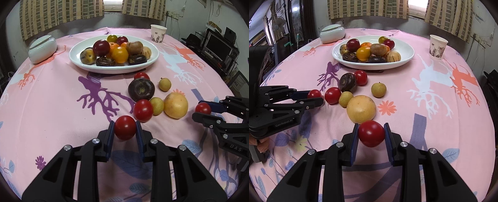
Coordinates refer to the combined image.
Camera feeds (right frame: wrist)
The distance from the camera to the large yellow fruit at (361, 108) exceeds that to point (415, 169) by 3.4 inches.
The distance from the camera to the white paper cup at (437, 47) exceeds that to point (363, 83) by 2.0 inches.
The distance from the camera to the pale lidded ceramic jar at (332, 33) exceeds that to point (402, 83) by 6.0 inches.
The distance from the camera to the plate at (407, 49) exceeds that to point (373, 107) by 5.5 inches.
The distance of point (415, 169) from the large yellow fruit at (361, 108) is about 4.1 inches.
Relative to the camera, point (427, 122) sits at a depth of 5.8 inches.
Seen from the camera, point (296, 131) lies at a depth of 5.4 inches.
